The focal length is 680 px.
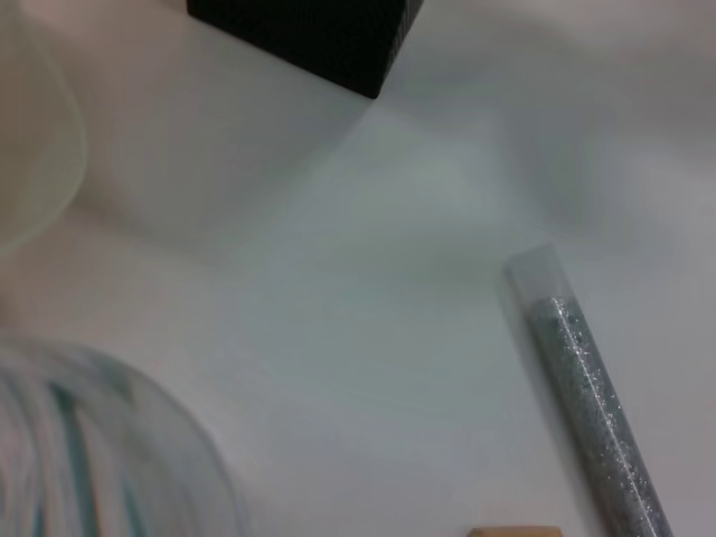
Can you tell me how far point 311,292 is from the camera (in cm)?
20.4

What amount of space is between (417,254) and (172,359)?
3.14 inches

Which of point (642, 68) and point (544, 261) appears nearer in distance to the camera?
point (544, 261)

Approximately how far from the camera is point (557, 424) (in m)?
0.200

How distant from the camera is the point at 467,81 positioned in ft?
0.778

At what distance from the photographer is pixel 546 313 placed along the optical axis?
0.681 ft

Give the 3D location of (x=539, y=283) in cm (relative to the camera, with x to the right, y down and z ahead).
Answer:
(5.9, 0.4, 21.4)

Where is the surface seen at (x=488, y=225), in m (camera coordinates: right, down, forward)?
(0.044, -0.015, 0.219)

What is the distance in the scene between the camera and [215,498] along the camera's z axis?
0.181 meters

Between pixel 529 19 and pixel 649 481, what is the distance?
163mm

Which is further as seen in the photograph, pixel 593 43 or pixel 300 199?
pixel 593 43

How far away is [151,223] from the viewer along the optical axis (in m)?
0.205

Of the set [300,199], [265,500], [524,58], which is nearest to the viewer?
[265,500]

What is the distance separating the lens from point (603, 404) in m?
0.196

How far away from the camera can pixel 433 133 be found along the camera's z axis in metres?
0.228

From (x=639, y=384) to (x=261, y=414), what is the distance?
114 mm

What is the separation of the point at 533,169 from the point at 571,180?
13mm

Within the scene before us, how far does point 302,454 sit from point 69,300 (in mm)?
79

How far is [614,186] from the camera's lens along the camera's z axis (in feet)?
0.756

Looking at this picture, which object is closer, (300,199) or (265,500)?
(265,500)

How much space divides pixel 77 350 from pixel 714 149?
0.218 metres

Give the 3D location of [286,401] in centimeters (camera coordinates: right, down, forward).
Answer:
(-1.8, 3.7, 19.2)

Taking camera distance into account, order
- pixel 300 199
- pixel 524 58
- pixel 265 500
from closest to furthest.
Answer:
pixel 265 500 → pixel 300 199 → pixel 524 58
